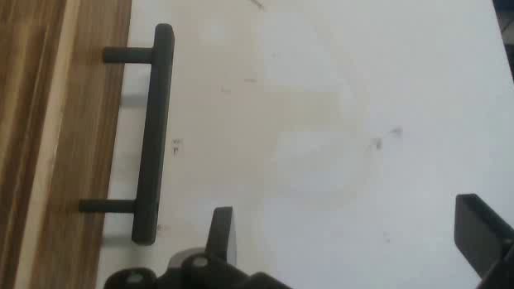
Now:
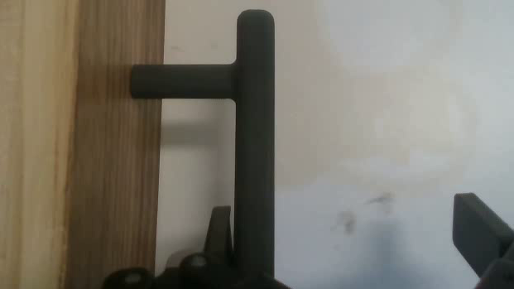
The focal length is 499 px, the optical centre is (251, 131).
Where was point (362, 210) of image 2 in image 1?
[382, 134]
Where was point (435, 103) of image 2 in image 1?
[421, 79]
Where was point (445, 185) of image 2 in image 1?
[429, 120]
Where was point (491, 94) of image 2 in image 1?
[452, 74]
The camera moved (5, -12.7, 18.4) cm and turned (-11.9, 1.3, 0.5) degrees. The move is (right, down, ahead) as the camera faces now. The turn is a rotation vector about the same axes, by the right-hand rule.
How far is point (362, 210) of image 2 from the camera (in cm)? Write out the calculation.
Match in image 1: (382, 134)
Lens distortion: small
With the camera's turn undone = (382, 134) rotated by (11.9, -1.3, -0.5) degrees = (372, 28)
Disparity in y = 28 - 210 = -182 px
Pixels from centre = 28 - 131 = -103 px
Depth = (focal length × move down - pixels from centre × move ahead) / disparity = (499 × (-12.7) - (-103) × 18.4) / (-182) = (-6337.3 - (-1895.2)) / (-182) = -4442.1 / (-182) = 24.4 cm
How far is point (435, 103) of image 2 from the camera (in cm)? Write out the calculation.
Match in image 1: (421, 79)
Lens distortion: small
With the camera's turn undone = (421, 79) rotated by (11.9, -1.3, -0.5) degrees = (415, -30)
Disparity in y = -30 - 103 = -133 px
Pixels from centre = -30 - 131 = -161 px
Depth = (focal length × move down - pixels from centre × move ahead) / disparity = (499 × (-12.7) - (-161) × 18.4) / (-133) = (-6337.3 - (-2962.4)) / (-133) = -3374.9 / (-133) = 25.4 cm
